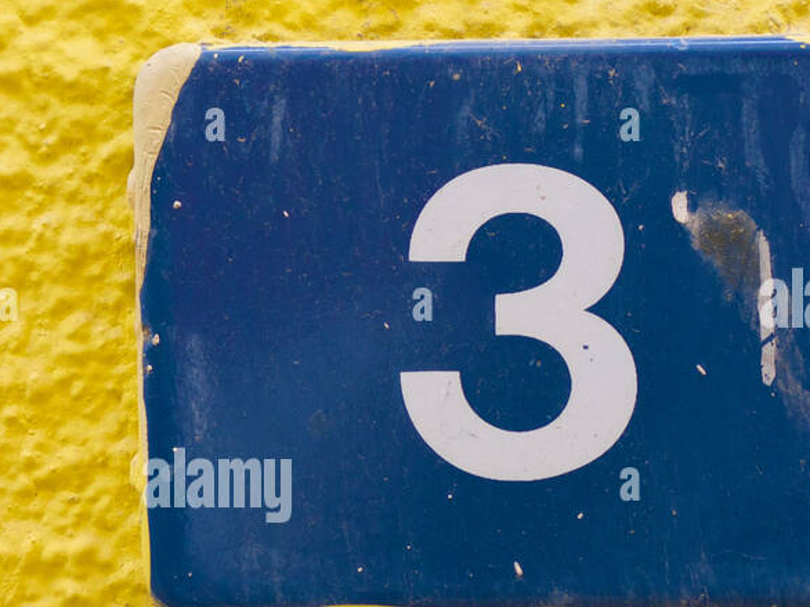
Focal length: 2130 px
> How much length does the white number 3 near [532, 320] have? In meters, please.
roughly 0.067 m
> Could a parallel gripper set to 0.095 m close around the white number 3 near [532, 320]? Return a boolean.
true
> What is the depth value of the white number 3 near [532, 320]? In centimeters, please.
roughly 45.1 cm
